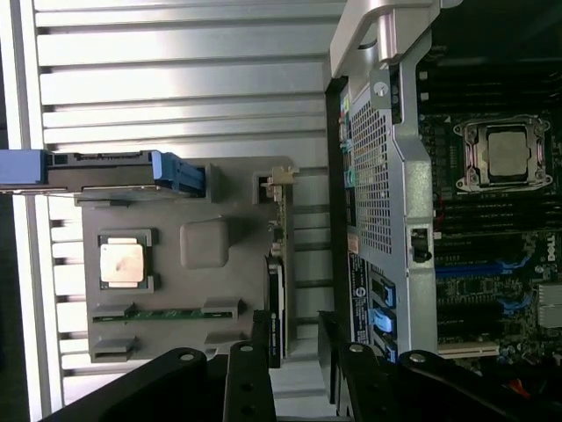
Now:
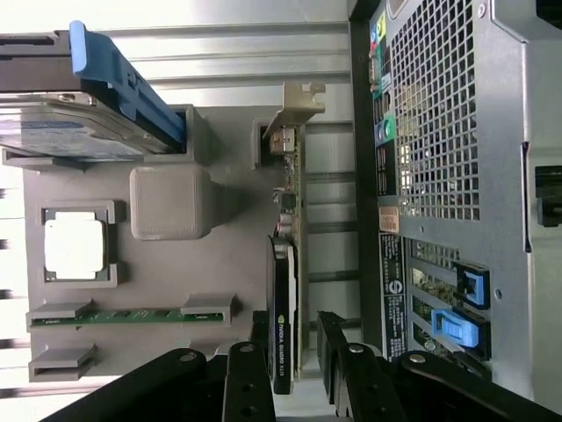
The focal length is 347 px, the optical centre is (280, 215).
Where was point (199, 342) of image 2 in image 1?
[214, 334]
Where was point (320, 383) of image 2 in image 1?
[305, 365]
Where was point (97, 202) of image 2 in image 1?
[138, 230]
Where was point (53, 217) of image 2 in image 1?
[106, 242]
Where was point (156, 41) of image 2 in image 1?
[180, 107]
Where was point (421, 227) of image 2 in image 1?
[368, 253]
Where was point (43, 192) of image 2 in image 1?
[97, 223]
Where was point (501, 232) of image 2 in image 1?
[398, 264]
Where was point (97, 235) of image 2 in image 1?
[138, 255]
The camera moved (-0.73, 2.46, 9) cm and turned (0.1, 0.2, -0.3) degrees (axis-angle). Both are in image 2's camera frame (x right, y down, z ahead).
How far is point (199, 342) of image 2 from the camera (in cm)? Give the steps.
In image 1: (214, 334)
Lens distortion: small
With the camera's turn undone = (214, 334) rotated by (-0.1, -0.2, 0.3) degrees = (212, 334)
Disparity in x = 212 − 199 = 13 px
Pixels from centre = 212 − 280 = -68 px
Depth = (focal length × move right − pixels from centre × move ahead) ÷ disparity = (347 × (-0.73) − (-68) × 9) ÷ 13 = (-253.31 − (-612)) ÷ 13 = 358.69 ÷ 13 = 27.6 cm
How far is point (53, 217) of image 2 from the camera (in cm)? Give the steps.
In image 1: (106, 242)
Lens distortion: small
With the camera's turn undone = (106, 242) rotated by (-0.1, -0.2, 0.3) degrees = (104, 242)
Disparity in x = 104 − 53 = 51 px
Pixels from centre = 104 − 280 = -176 px
Depth = (focal length × move right − pixels from centre × move ahead) ÷ disparity = (347 × (-0.73) − (-176) × 9) ÷ 51 = (-253.31 − (-1584)) ÷ 51 = 1330.69 ÷ 51 = 26.1 cm
